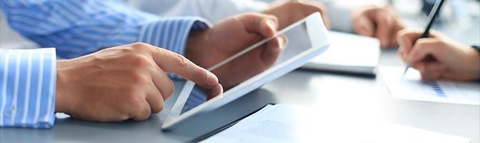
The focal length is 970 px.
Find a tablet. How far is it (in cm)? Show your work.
Position in the image: (283, 65)
Edge pixels: (161, 126), (326, 29)
Size in pixels = √((326 − 161)² + (126 − 29)²) = 191 px
Physical size ≈ 23.1 cm
Distance from the camera = focal length × physical size / size in pixels = 970 × 23.1 / 191 = 117.3 cm
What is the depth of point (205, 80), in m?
1.164
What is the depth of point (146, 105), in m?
1.133
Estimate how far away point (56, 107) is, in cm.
110.6
